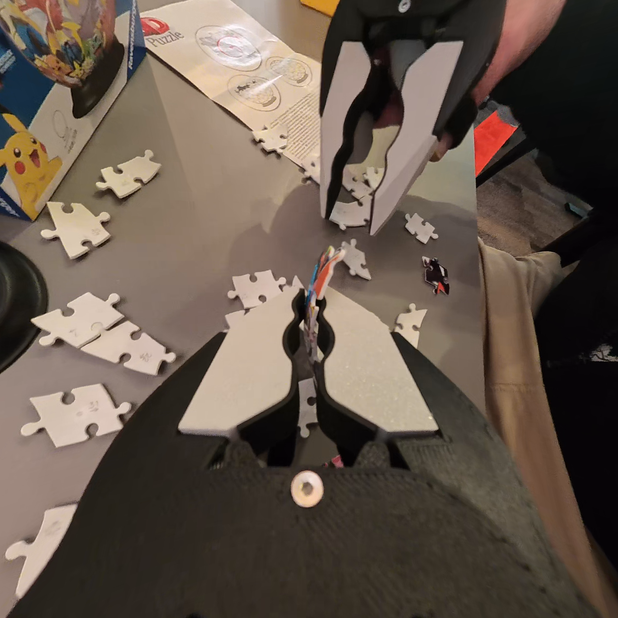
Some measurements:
From the lens, the point at (527, 321) is about 11 inches away.
Comparing the point at (575, 230) and the point at (167, 190), the smaller distance from the camera belongs to the point at (167, 190).
The distance between the lens and the point at (203, 194) is 8 inches.
Along the camera's viewing axis, the point at (227, 207) is 8 inches out.
The distance of the point at (167, 190) from the point at (527, 321) is about 14 inches.
The front-to-back separation from the point at (135, 581) back to the point at (43, 228) is 5 inches.
The Euclidean distance from the point at (227, 207) to the point at (135, 581) measures 8 inches.
The real-world distance between the point at (203, 194) and the point at (43, 228) is approximately 4 inches.
